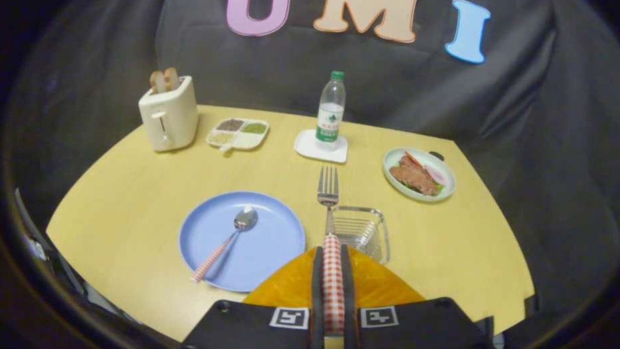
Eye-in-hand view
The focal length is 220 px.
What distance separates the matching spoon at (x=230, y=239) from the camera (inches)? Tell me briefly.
The depth of the matching spoon at (x=230, y=239) is 12.2 inches.
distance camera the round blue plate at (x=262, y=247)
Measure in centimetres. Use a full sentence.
The range from the camera to the round blue plate at (x=262, y=247) is 31.1 centimetres.
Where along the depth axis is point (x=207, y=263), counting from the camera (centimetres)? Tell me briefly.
The depth of point (x=207, y=263) is 25.3 centimetres.
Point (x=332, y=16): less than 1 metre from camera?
Yes
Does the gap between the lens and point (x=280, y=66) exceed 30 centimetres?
Yes
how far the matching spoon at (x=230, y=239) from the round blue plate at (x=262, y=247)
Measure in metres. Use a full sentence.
The distance from the matching spoon at (x=230, y=239) to the round blue plate at (x=262, y=247) is 0.052 metres.
